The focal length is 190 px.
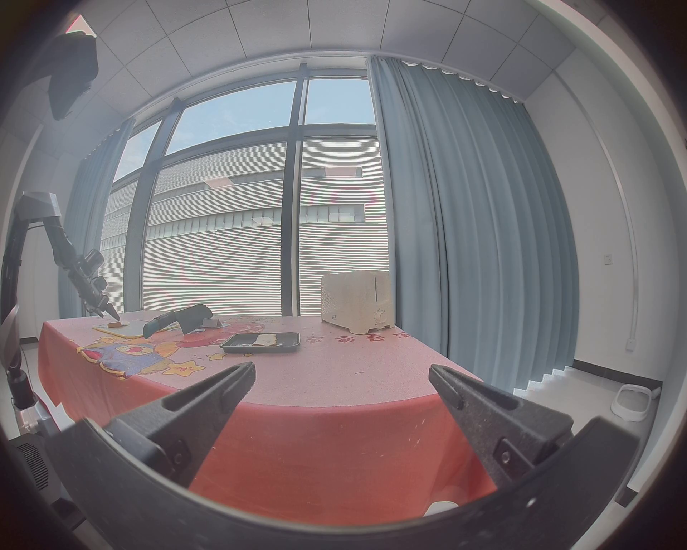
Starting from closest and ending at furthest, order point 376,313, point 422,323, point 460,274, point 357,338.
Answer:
point 357,338
point 376,313
point 422,323
point 460,274

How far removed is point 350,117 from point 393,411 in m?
1.672

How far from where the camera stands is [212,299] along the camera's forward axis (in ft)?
3.532

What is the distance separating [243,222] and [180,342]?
94.9 centimetres

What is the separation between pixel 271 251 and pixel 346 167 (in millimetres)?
729

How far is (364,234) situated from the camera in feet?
3.631

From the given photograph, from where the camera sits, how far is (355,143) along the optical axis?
3.732 ft

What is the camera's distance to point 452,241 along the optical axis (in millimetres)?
943

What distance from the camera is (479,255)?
959 mm

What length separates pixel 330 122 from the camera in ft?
3.732

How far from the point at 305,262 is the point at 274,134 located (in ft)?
3.202

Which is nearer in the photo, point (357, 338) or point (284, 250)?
point (357, 338)

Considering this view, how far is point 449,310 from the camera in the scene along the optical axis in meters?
0.934

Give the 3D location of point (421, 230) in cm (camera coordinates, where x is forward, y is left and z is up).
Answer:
(88.7, -38.9, 22.7)

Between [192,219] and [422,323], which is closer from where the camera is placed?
[422,323]

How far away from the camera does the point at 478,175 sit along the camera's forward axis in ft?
3.266

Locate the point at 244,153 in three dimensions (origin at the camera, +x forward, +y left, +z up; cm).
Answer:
(112.1, 73.4, 89.9)

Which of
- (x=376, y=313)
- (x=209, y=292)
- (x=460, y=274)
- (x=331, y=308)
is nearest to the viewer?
(x=376, y=313)

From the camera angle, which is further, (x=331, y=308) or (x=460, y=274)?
(x=460, y=274)

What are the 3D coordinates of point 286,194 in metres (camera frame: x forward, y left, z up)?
(1.055, 0.351, 0.489)

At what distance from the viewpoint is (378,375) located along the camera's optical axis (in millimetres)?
239

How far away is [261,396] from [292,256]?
3.018 ft

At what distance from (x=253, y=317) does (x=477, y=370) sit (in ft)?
4.239
